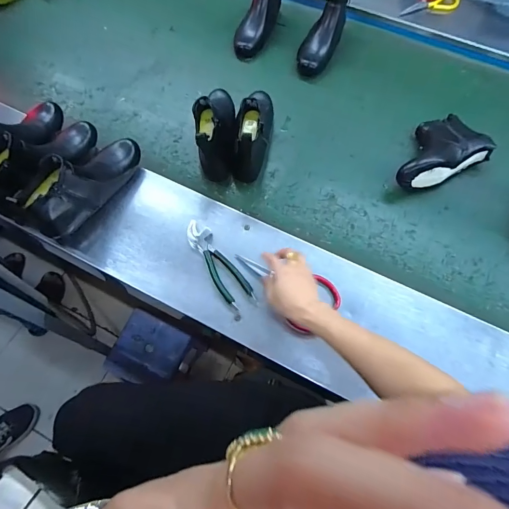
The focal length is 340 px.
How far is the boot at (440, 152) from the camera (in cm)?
76.4
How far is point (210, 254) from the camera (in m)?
0.635
